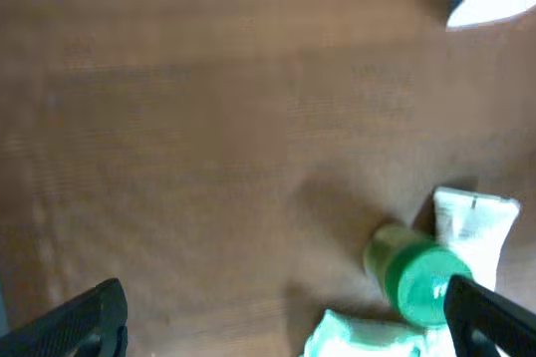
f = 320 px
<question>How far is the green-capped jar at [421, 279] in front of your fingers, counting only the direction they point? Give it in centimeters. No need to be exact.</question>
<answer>12</answer>
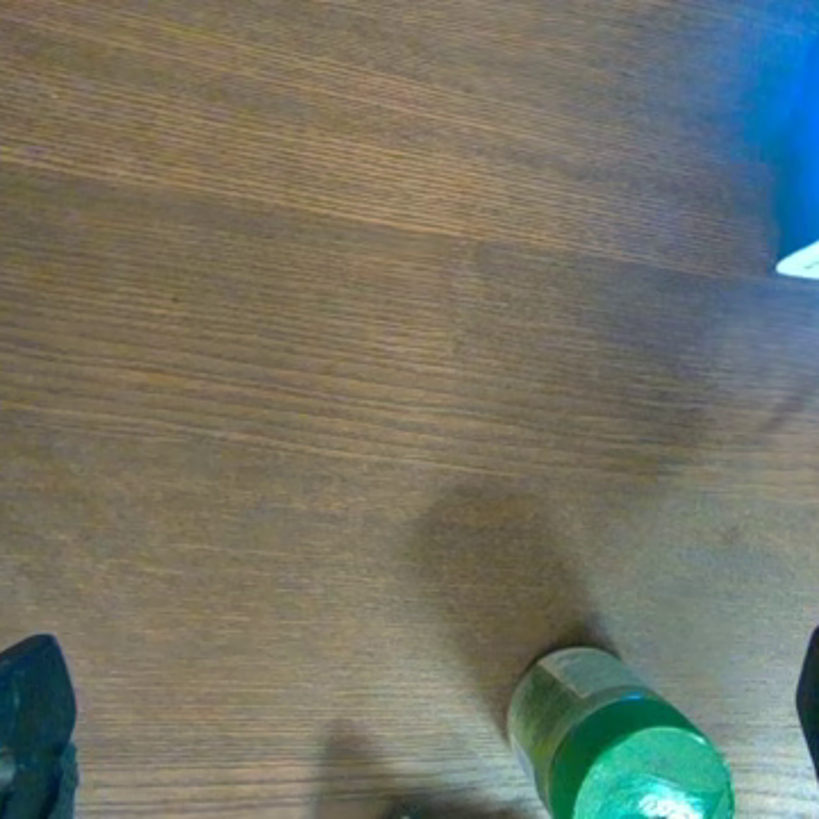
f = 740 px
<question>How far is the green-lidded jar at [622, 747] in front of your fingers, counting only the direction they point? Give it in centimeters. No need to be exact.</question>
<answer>12</answer>
